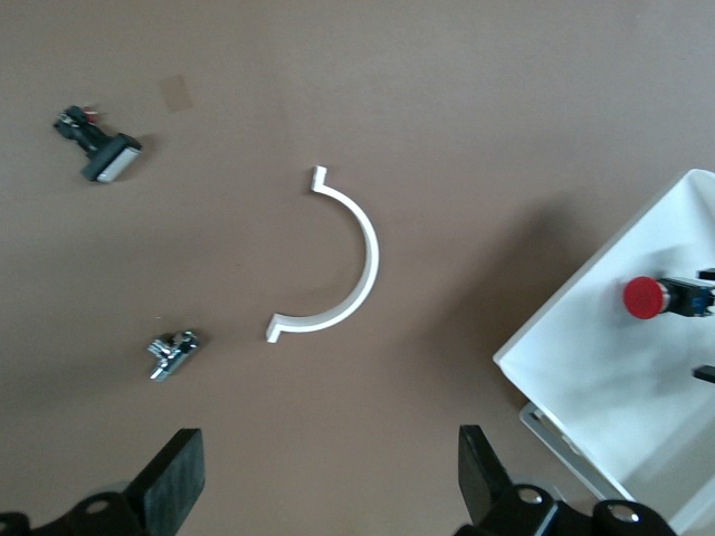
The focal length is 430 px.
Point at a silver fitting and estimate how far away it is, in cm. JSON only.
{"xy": [174, 348], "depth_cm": 44.2}
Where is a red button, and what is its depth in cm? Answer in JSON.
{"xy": [644, 295], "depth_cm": 38.5}
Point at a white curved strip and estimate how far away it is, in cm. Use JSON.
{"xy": [282, 323], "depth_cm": 46.5}
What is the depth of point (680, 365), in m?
0.44
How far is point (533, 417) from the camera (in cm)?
57.7
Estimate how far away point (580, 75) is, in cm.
48.5
